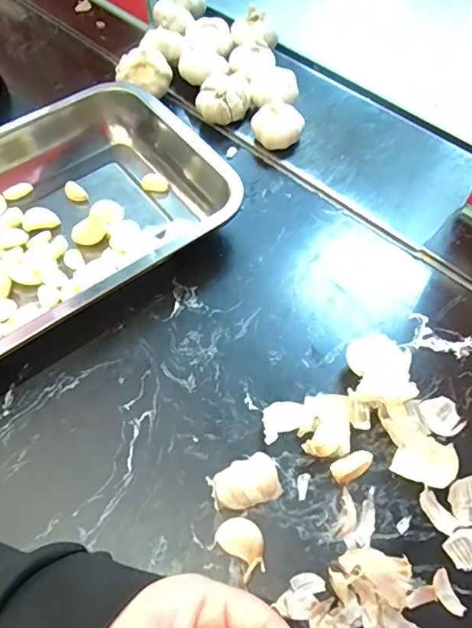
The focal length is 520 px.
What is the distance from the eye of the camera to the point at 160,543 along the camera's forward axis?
1.095ft

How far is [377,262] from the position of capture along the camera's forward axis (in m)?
0.436

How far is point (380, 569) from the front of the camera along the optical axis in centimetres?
31.1

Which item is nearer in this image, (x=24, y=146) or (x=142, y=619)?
(x=142, y=619)

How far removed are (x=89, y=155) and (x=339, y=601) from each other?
42.1 centimetres

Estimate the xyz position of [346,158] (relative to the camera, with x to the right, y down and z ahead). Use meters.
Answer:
(0.104, -0.147, 0.489)

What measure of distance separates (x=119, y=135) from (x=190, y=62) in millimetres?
104

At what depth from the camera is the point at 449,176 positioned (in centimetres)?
47.1

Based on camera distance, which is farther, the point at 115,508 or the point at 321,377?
the point at 321,377

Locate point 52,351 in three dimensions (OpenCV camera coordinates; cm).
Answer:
(-14.0, 2.9, 40.1)

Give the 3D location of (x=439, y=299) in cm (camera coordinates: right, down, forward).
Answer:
(16.3, -1.2, 41.6)

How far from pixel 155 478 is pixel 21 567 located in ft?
0.379

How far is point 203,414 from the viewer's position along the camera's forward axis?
0.378 m

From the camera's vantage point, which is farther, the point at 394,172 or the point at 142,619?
the point at 394,172

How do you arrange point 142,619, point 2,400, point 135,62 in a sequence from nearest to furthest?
1. point 142,619
2. point 2,400
3. point 135,62

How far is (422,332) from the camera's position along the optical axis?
1.314 ft

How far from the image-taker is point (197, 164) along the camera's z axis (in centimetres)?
49.5

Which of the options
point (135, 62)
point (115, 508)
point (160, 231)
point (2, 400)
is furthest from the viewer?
point (135, 62)

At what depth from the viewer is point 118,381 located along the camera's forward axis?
393mm

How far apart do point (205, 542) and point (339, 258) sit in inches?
9.64

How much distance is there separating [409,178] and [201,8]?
30.3 centimetres

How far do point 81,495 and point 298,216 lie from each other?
0.940 feet

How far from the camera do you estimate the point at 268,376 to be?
392 mm
